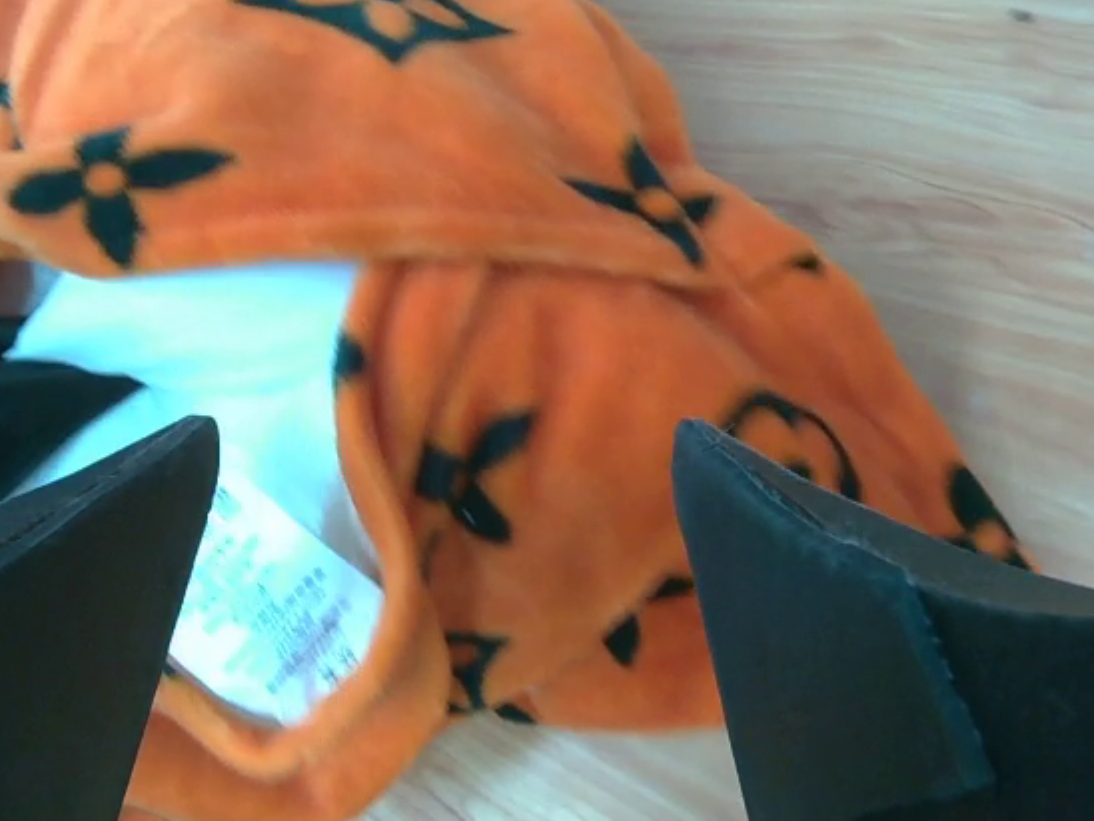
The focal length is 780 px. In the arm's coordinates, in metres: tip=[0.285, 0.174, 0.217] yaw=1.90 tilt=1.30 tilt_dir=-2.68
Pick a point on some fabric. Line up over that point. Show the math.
Fabric: pixel (204, 62)
Spot straight below the gripper: (573, 507)
Error right in the picture ~ -0.073 m
Error up in the picture ~ 0.115 m
Picture right, in the arm's axes = (cos(yaw), sin(yaw)) = (cos(1.90), sin(1.90)) = (-0.323, 0.946)
Picture up, in the arm's axes = (-sin(yaw), cos(yaw)) = (-0.946, -0.323)
Move = error right * picture right + error up * picture up = -0.073 * (-0.323, 0.946) + 0.115 * (-0.946, -0.323) = (-0.085, -0.106) m
New position = tip + move = (0.285, 0.174) + (-0.085, -0.106) = (0.200, 0.068) m
Distance to move = sqrt((-0.085)**2 + (-0.106)**2) = 0.136 m
Lined up to begin with (within 0.02 m)? 0.136 >= 0.02, so no
